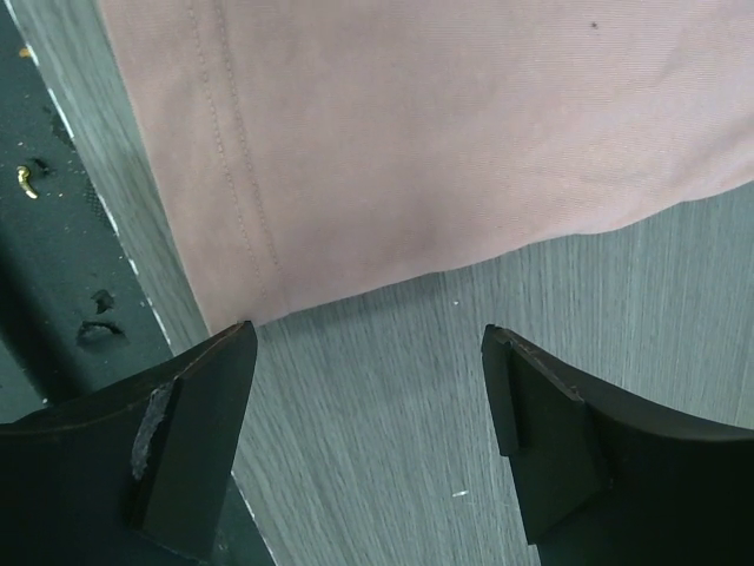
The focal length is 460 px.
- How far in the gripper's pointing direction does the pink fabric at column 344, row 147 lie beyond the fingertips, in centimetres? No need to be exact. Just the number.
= 4
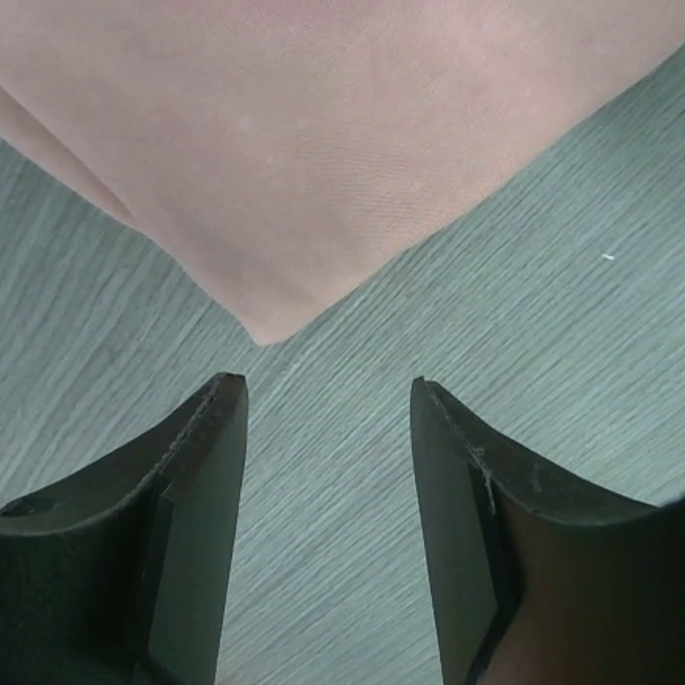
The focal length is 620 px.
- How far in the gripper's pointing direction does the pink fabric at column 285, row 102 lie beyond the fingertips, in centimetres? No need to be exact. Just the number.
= 5
